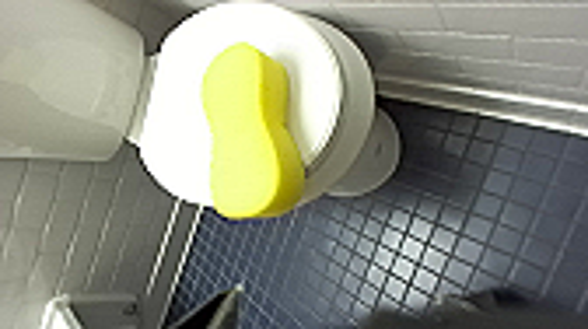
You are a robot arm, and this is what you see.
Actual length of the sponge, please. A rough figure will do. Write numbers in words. Twenty-two centimetres.
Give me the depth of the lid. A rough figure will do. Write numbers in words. Sixty centimetres.
